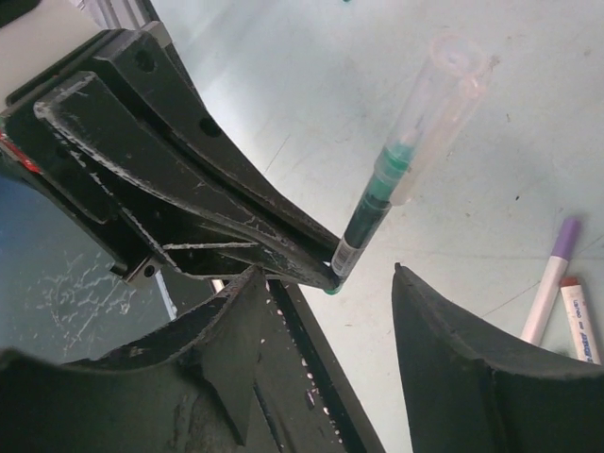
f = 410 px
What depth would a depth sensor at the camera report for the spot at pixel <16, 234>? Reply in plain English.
The spot at pixel <16, 234> lies at roughly 66.0 centimeters from the camera.

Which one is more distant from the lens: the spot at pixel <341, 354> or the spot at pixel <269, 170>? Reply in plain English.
In this photo, of the spot at pixel <341, 354> and the spot at pixel <269, 170>, the more distant one is the spot at pixel <269, 170>.

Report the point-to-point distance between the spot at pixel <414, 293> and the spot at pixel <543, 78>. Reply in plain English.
The spot at pixel <414, 293> and the spot at pixel <543, 78> sit about 30.8 centimeters from each other.

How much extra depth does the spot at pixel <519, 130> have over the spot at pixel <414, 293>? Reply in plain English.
The front-to-back separation from the spot at pixel <414, 293> back to the spot at pixel <519, 130> is 21.5 centimeters.

